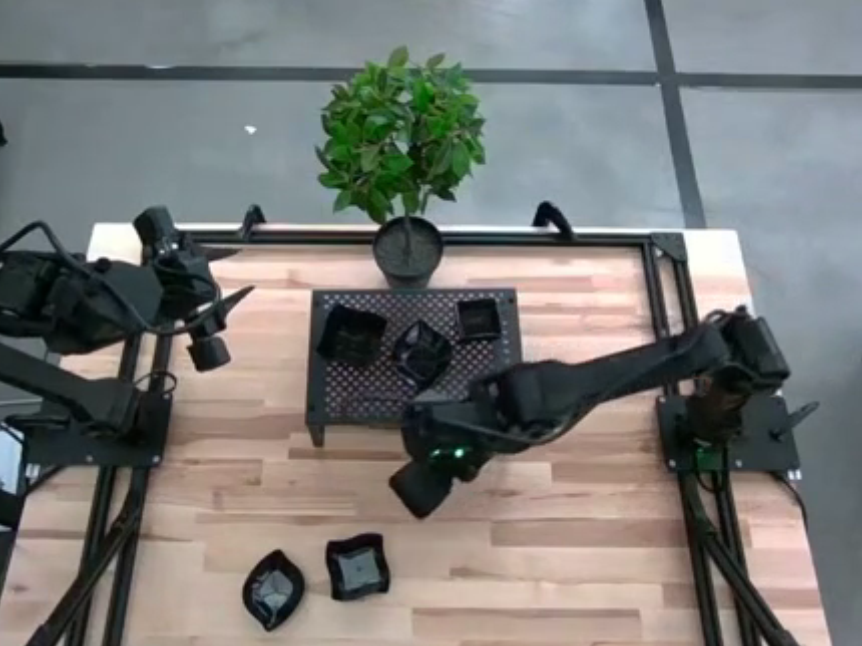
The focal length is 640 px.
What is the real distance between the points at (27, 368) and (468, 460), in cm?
57.5
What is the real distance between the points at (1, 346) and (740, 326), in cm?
87.5
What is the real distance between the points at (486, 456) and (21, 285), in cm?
50.2
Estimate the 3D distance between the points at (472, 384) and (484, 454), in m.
0.092
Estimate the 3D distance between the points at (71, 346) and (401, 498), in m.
0.390
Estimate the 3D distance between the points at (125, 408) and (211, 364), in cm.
31.2
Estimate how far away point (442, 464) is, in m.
0.779
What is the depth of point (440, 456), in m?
0.779
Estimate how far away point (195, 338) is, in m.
0.693
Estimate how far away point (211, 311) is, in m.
0.690
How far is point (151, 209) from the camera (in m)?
0.656
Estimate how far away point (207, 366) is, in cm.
68.4
